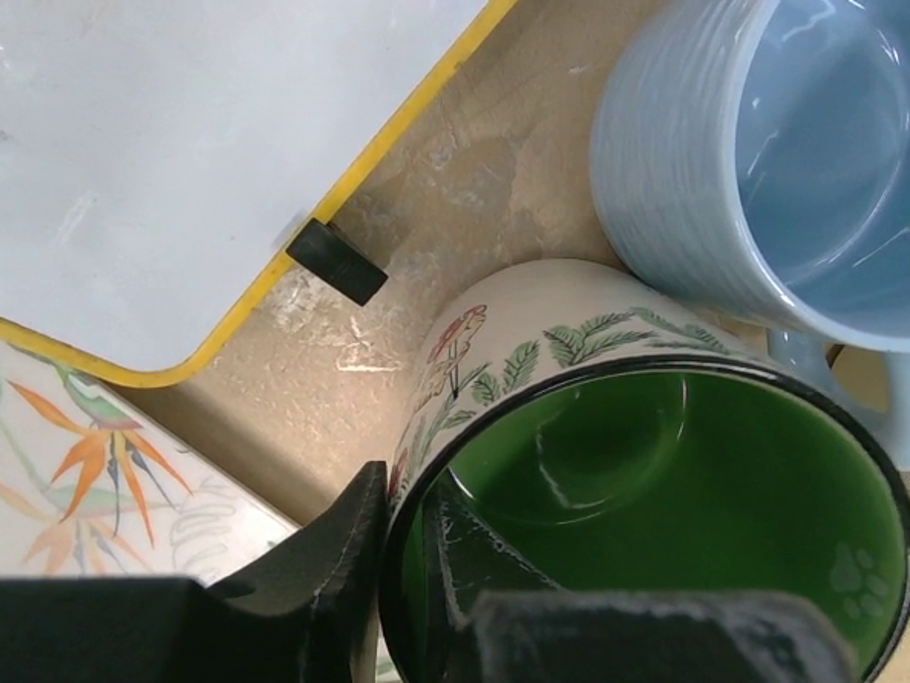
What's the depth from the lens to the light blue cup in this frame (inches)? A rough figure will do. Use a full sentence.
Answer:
The estimated depth of the light blue cup from the camera is 7 in.
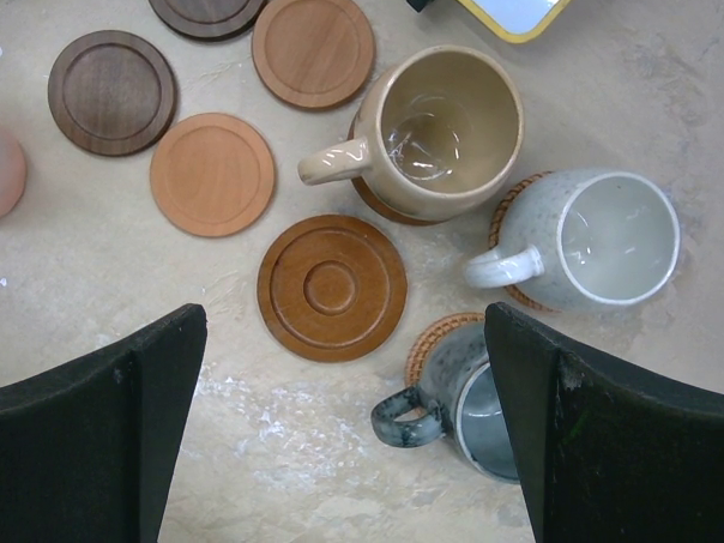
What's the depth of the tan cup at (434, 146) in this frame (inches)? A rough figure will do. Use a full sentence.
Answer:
The estimated depth of the tan cup at (434, 146) from the camera is 14 in.
